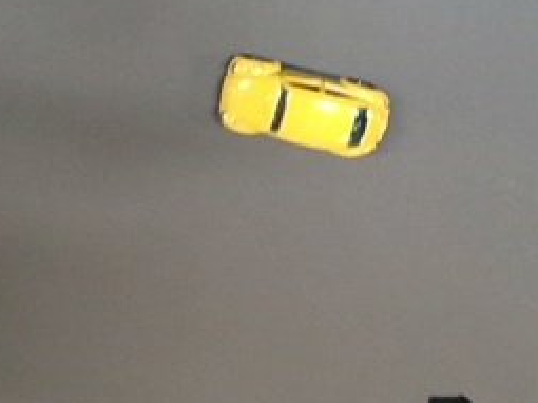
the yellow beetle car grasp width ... 4.5 cm
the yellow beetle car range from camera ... 48.6 cm
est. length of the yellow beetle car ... 10.3 cm
